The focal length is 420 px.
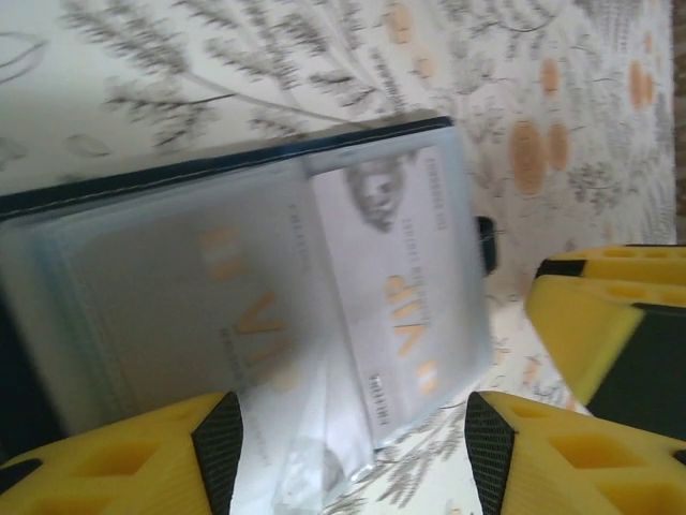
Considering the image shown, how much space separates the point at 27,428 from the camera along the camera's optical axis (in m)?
0.077

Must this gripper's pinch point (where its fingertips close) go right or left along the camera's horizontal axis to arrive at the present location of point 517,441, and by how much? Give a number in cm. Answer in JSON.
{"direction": "right", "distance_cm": 2.6}

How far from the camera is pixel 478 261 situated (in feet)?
0.520

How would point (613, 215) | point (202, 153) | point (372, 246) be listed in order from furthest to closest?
point (613, 215) > point (372, 246) > point (202, 153)

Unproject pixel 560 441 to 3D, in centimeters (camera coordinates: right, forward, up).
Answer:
(3.5, 6.9, -3.0)

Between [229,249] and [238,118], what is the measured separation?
0.120 ft

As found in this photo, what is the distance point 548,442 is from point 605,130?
30.1cm

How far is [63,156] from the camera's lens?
0.272ft

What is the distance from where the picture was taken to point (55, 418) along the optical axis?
3.12 inches

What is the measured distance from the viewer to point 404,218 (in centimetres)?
13.2

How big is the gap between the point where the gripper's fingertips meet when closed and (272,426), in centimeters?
2.3

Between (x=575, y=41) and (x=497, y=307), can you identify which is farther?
(x=575, y=41)

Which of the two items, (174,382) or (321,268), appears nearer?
(174,382)

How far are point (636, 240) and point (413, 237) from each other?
31.5 cm

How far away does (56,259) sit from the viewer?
8.0cm

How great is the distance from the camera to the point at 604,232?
29.9 centimetres

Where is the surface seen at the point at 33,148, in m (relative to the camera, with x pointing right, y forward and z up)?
(-0.060, 0.080, 0.021)

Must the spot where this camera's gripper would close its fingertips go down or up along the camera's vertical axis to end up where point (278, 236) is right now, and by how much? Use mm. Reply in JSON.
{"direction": "up", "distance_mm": 40}

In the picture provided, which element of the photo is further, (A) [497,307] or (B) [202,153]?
(A) [497,307]

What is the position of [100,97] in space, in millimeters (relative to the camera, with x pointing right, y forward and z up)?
(-52, 87, 34)

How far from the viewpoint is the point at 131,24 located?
0.091 m

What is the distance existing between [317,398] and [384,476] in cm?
5.9

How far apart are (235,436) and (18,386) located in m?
0.042

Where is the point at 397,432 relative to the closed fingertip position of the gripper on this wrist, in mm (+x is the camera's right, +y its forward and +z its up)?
(14, 40, -22)

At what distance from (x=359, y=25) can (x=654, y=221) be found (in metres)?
0.389

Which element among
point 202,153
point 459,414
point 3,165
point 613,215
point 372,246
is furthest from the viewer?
point 613,215

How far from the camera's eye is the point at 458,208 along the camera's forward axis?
0.489 ft
